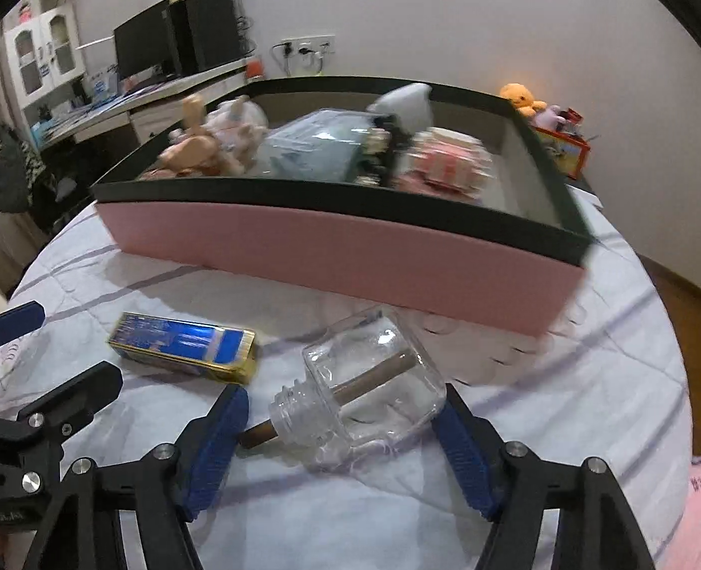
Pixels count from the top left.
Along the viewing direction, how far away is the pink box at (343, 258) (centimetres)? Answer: 13.0 cm from the camera.
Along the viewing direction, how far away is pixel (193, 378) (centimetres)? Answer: 11.7 cm from the camera.
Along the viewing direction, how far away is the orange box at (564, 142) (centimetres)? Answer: 83.9 cm from the camera.
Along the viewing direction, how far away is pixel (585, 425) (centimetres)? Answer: 9.5 cm from the camera.
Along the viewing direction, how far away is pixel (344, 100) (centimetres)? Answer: 27.9 cm from the camera.
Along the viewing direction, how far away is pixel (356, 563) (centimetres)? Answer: 6.9 cm from the camera.
